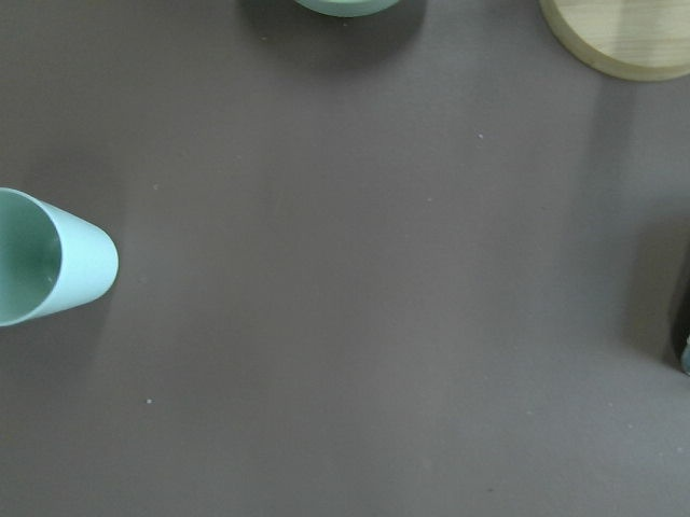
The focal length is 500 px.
Let me know the depth of the surface at <408, 191>.
A) 73.6 centimeters
B) 16.5 centimeters
C) 34.9 centimeters
D) 7.8 centimeters
Answer: C
What's the camera's distance to the surface at <102, 224>?
A) 72.3 centimeters
B) 35.7 centimeters
Answer: B
Depth reading at the surface at <134, 43>?
A) 36.3 centimeters
B) 17.4 centimeters
Answer: A
Tell me how far into the scene the surface at <468, 144> sits, measured from the camera.
A) 34.9 centimeters
B) 16.0 centimeters
Answer: A
Is the surface at <539, 143> out past 54 centimeters from the camera?
A) Yes
B) No
Answer: B
Roughly how far is the surface at <102, 224> from the surface at <606, 359> in the actual scene?
A) 36.2 centimeters
B) 71.1 centimeters
C) 18.4 centimeters
D) 139.8 centimeters
Answer: A
